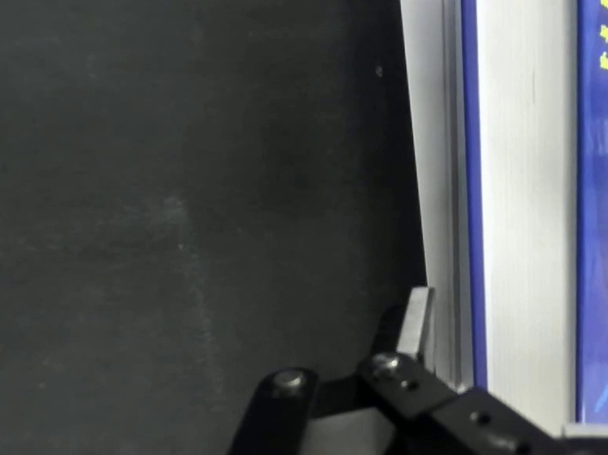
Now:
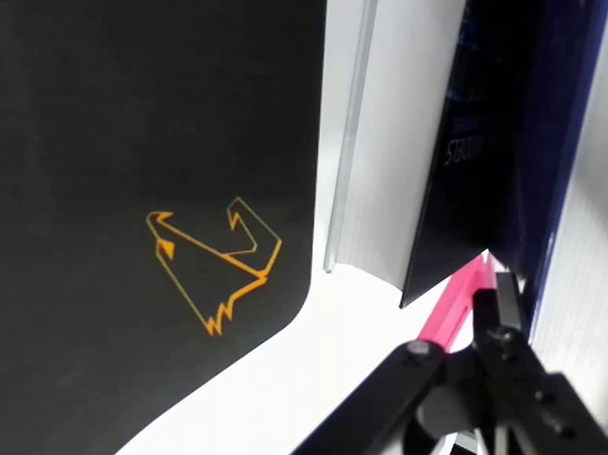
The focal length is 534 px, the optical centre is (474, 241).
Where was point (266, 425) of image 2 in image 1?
out of view
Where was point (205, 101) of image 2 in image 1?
[342, 333]
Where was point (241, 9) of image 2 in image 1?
[360, 247]
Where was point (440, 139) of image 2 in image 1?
hidden
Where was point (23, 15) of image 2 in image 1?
[215, 319]
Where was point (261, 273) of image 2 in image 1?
out of view
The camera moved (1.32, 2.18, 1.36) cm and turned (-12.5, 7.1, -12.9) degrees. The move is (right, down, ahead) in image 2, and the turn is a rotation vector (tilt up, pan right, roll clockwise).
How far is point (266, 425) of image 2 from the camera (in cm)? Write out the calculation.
In image 1: out of view, so can't triangulate
Depth by eye ≈ 26.8 cm
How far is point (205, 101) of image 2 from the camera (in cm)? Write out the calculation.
In image 1: (342, 333)
Lens distortion: small
With the camera's turn undone = (342, 333) rotated by (12.5, -7.1, 12.9) degrees = (266, 177)
Disparity in y = 177 - 101 = 76 px
Pixels from centre = 177 - 241 = -64 px
Depth = (focal length × move down - pixels from centre × move ahead) / disparity = (534 × 2.18 - (-64) × 1.36) / 76 = (1164.12 - (-87.04)) / 76 = 1251.16 / 76 = 16.5 cm
